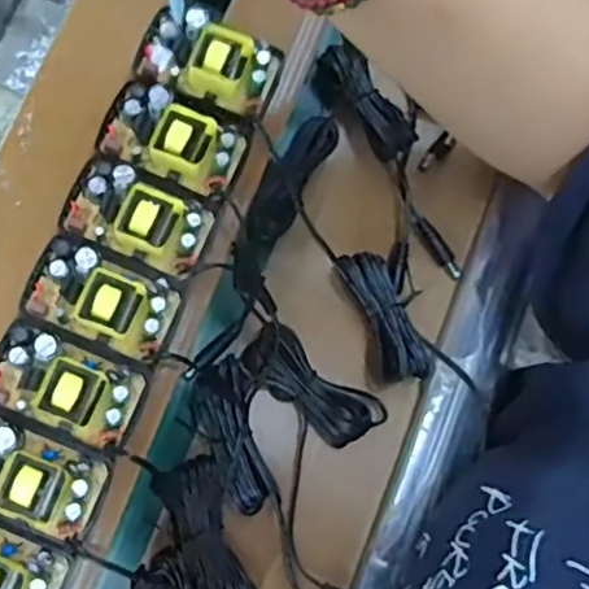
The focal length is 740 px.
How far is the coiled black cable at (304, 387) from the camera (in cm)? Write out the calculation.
Edge pixels: (250, 341), (366, 434)
True size: about 7.7 cm
Size in the image = sqrt((366 - 250)^2 + (434 - 341)^2) = 149 px
Depth = focal length * true size / size in the image = 740 * 7.7 / 149 = 38.2 cm
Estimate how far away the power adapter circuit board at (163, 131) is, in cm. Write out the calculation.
Edge pixels: (109, 110), (239, 164)
True size: about 6.7 cm
Size in the image = sqrt((239 - 109)^2 + (164 - 110)^2) = 141 px
Depth = focal length * true size / size in the image = 740 * 6.7 / 141 = 35.2 cm
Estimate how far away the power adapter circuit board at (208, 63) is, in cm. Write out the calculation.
Edge pixels: (145, 35), (275, 87)
True size: about 6.8 cm
Size in the image = sqrt((275 - 145)^2 + (87 - 35)^2) = 140 px
Depth = focal length * true size / size in the image = 740 * 6.8 / 140 = 35.9 cm
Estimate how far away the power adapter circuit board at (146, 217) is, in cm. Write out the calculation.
Edge pixels: (72, 189), (205, 245)
True size: about 6.7 cm
Size in the image = sqrt((205 - 72)^2 + (245 - 189)^2) = 144 px
Depth = focal length * true size / size in the image = 740 * 6.7 / 144 = 34.4 cm
